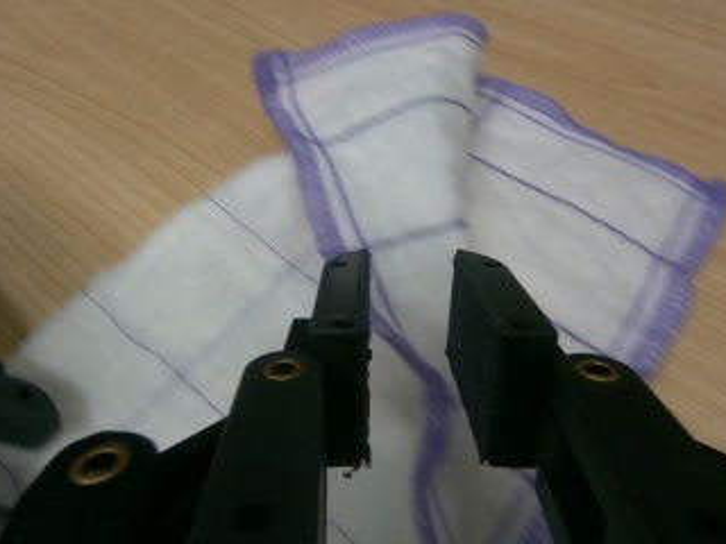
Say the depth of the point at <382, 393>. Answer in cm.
around 13.8 centimeters
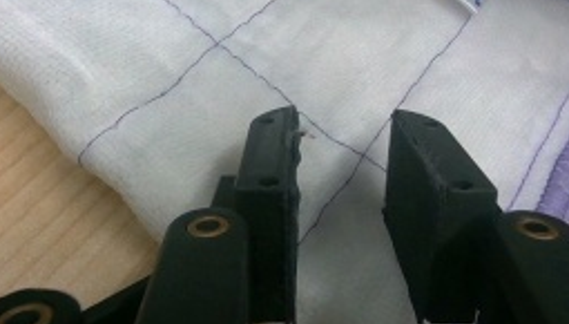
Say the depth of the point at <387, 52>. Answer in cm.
around 13.4 centimeters
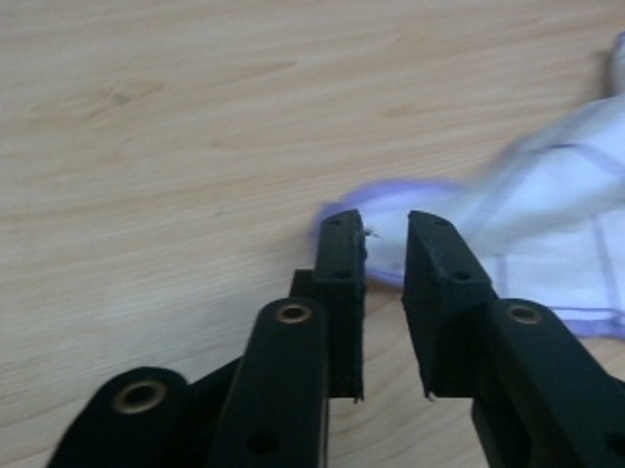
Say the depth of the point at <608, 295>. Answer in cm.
around 16.3 centimeters
